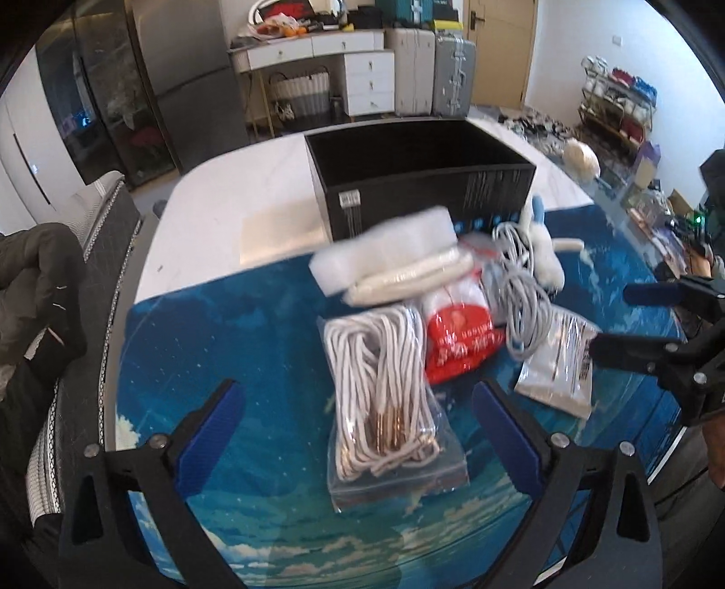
the flat silvery sachet depth estimate:
17.6 cm
d(the spot at (186,394), the spot at (443,378)):
20.3 cm
black box position in the image:
(422,181)
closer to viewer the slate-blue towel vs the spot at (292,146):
Slate-blue towel not found
